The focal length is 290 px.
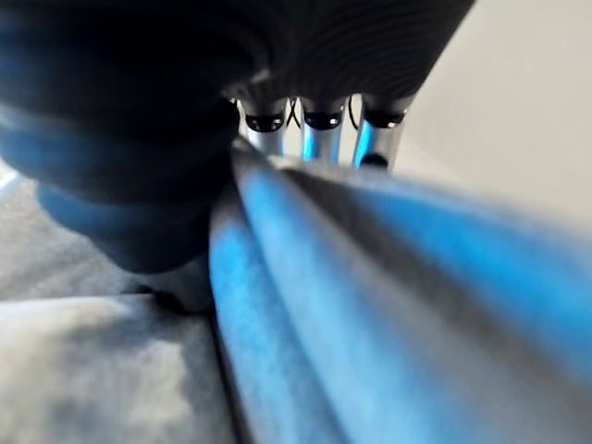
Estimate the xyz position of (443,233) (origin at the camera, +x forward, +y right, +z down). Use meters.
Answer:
(0.079, 0.044, -0.001)

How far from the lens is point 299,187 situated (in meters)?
0.087

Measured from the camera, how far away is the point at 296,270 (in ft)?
0.211

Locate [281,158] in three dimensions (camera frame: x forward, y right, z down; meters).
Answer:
(0.100, 0.000, -0.026)

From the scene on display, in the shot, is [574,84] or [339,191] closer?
[339,191]

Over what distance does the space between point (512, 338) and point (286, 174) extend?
69 mm

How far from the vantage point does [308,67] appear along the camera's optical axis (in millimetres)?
75

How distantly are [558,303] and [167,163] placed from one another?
9.1 centimetres

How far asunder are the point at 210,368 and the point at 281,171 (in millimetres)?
62

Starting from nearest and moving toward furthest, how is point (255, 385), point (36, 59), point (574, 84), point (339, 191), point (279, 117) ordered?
point (36, 59)
point (255, 385)
point (339, 191)
point (279, 117)
point (574, 84)

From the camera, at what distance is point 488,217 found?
77mm

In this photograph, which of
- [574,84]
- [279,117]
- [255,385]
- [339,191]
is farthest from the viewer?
[574,84]

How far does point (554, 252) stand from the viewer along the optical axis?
0.069m

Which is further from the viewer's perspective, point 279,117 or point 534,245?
point 279,117

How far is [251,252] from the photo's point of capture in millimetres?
74

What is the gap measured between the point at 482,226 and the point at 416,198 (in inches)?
0.70

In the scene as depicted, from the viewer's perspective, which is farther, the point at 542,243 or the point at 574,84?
the point at 574,84

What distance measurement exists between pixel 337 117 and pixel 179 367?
11.6 centimetres

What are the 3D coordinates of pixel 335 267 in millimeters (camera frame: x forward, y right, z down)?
(62, 11, 7)

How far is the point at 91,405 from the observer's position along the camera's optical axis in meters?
0.076

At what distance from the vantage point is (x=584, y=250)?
0.222 feet

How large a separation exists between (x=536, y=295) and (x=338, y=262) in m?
0.046

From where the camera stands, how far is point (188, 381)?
0.083m
